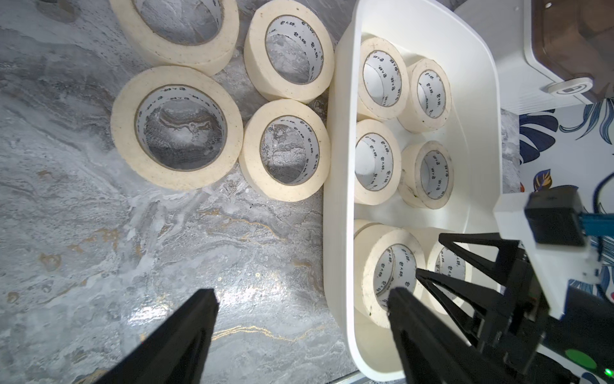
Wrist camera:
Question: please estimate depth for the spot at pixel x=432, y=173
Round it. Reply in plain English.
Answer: The depth of the spot at pixel x=432, y=173 is 41 centimetres.

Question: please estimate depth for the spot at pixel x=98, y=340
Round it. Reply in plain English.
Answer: The depth of the spot at pixel x=98, y=340 is 20 centimetres.

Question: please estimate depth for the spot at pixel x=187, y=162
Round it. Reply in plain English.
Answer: The depth of the spot at pixel x=187, y=162 is 24 centimetres.

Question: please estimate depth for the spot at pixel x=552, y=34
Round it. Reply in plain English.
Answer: The depth of the spot at pixel x=552, y=34 is 33 centimetres.

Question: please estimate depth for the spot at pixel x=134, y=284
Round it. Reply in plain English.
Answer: The depth of the spot at pixel x=134, y=284 is 22 centimetres.

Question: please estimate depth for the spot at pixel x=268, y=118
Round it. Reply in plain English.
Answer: The depth of the spot at pixel x=268, y=118 is 25 centimetres.

